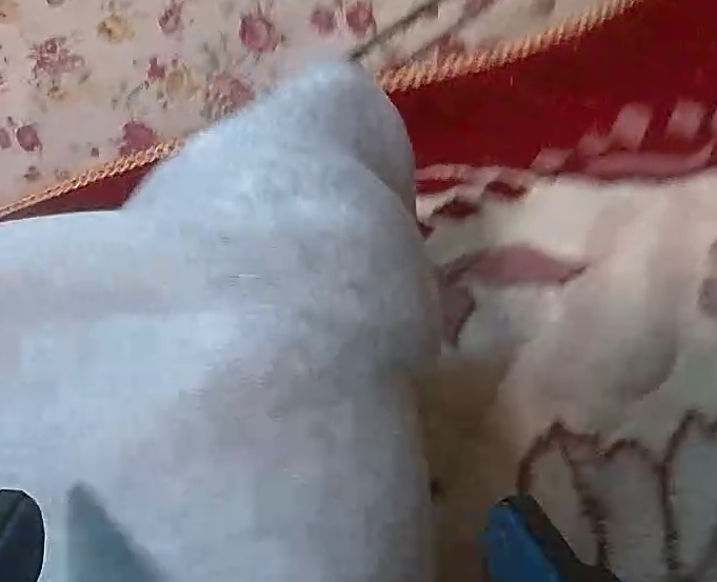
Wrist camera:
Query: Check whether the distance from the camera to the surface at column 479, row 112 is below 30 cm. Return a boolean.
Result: False
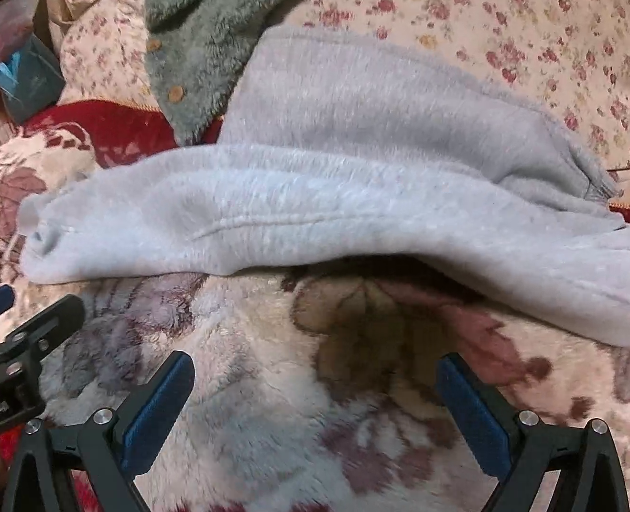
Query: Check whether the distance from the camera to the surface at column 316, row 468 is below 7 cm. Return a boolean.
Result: False
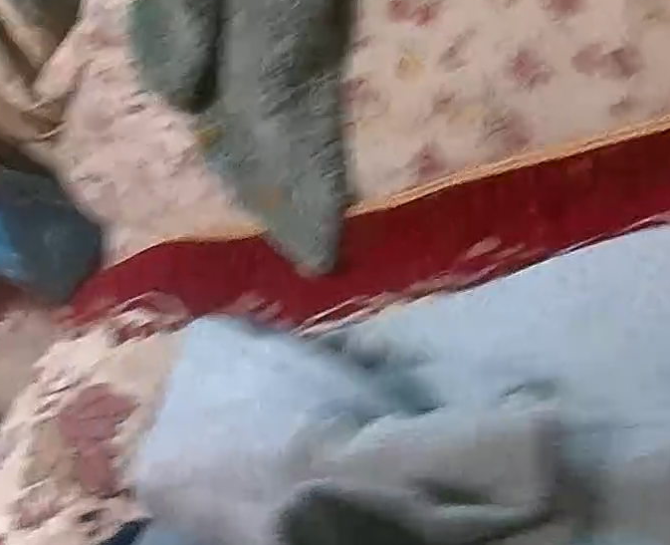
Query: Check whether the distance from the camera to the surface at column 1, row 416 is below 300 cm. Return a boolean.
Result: True
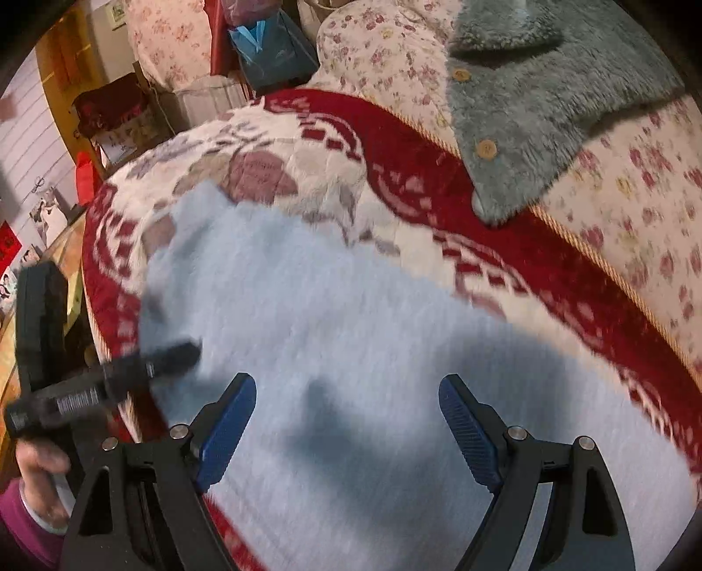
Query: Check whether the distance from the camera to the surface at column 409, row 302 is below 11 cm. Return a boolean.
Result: False
